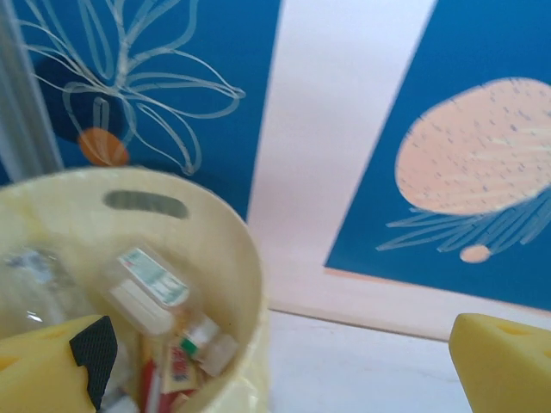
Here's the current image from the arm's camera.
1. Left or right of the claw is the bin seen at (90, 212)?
Left for the bin seen at (90, 212).
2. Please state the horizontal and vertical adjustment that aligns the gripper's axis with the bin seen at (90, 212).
It's 19.9 cm left and 8.9 cm down in the gripper's frame.
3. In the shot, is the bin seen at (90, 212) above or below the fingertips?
In the shot, the bin seen at (90, 212) is above the fingertips.
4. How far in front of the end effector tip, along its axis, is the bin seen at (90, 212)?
Close to 24.7 cm.
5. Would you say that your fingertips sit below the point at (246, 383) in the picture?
No.
